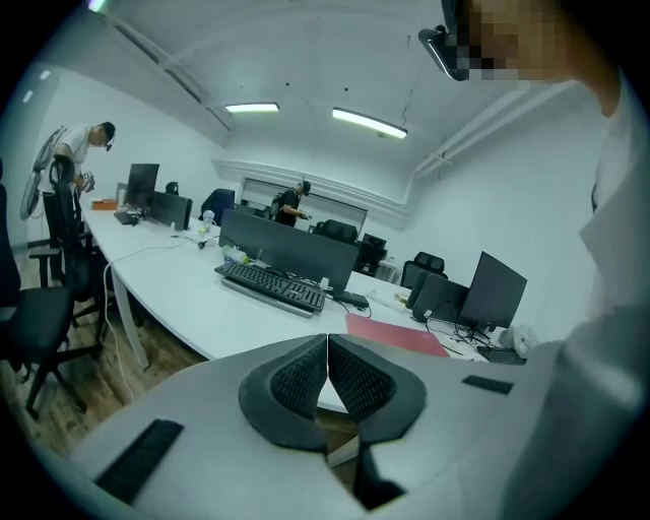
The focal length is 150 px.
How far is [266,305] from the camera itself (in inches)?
19.30

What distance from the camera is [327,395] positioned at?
0.248 metres

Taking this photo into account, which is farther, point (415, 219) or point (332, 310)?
point (415, 219)

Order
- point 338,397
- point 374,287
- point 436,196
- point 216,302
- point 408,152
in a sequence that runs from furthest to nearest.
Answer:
point 408,152 → point 436,196 → point 374,287 → point 216,302 → point 338,397

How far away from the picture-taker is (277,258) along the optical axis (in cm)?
79.8

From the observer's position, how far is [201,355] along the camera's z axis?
250mm

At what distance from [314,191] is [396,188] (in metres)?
2.016

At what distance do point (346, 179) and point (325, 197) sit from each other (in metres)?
0.717

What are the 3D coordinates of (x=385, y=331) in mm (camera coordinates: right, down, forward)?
(233, 286, 550)

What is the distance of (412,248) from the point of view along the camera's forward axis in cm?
291.7

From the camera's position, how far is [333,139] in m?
3.128

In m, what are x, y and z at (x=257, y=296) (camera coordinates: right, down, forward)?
(-0.238, 0.127, 0.496)

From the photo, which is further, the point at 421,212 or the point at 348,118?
the point at 421,212

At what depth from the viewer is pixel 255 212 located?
12.759 ft

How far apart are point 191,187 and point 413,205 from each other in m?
5.456

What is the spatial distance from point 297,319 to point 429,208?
10.845 ft

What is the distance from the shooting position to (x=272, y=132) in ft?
10.590

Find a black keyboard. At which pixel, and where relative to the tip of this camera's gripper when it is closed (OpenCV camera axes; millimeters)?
(269,288), offset (-210, 52, 411)
